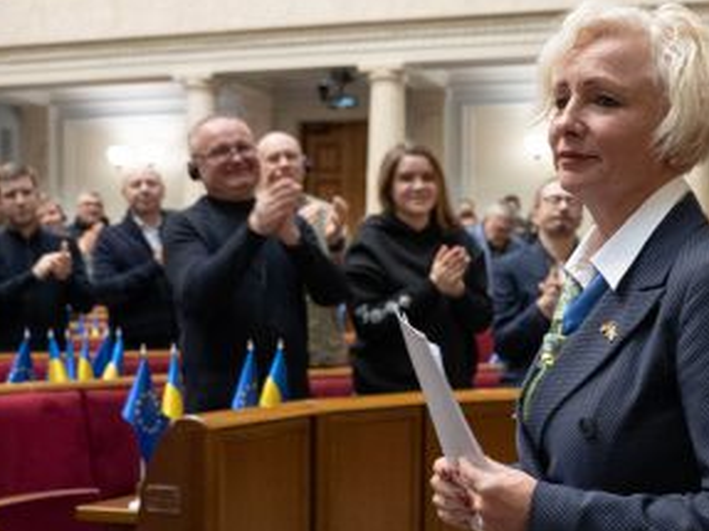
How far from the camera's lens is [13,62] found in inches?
496

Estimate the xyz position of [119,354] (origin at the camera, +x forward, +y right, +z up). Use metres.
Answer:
(4.55, -0.82, -0.32)

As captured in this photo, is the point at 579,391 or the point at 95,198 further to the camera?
the point at 95,198

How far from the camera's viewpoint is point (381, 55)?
36.9 feet

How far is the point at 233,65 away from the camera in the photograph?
1185 centimetres

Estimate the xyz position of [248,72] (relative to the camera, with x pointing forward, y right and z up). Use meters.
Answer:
(11.85, -0.95, 1.75)

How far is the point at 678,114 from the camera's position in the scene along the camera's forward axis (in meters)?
1.22

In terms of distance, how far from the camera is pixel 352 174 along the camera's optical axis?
1474 cm

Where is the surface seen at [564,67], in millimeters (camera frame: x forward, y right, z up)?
(1278, 214, 200)

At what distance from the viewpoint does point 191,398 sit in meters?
3.22

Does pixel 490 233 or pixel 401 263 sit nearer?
pixel 401 263

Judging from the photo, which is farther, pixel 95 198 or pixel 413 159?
pixel 95 198

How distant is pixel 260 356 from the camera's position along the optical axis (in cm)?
322

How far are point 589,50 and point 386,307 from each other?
2054 millimetres

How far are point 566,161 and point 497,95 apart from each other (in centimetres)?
1252

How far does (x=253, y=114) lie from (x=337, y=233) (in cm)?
976

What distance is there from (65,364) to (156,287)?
581 millimetres

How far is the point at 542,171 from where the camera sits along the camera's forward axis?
13372 mm

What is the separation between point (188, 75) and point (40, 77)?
156cm

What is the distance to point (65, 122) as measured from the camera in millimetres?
15509

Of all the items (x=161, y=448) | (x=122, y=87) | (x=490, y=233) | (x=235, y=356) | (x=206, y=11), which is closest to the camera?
(x=161, y=448)

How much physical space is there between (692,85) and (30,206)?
429 cm

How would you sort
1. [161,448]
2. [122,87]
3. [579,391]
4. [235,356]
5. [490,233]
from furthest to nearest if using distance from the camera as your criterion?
[122,87], [490,233], [235,356], [161,448], [579,391]
